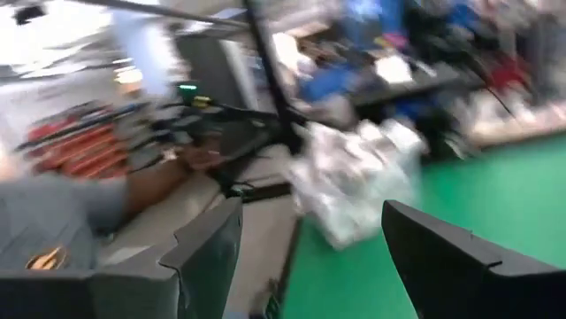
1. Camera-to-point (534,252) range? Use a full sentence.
The estimated depth of point (534,252) from the camera is 42.9 cm.
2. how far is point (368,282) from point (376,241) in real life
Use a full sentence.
The direct distance between point (376,241) and point (368,282) works out to 10.5 cm.
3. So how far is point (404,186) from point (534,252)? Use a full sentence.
The distance of point (404,186) from point (534,252) is about 22.6 cm.
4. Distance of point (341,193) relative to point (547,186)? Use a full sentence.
The distance from point (547,186) to point (341,193) is 40.3 cm.
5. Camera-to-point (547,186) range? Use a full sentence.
Seen from the camera, point (547,186) lies at a depth of 55.3 cm.
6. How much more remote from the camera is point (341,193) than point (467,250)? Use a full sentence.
Relative to the camera, point (341,193) is deeper than point (467,250) by 49.1 cm.
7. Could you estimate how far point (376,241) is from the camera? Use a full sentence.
The range from the camera to point (376,241) is 55.7 cm.
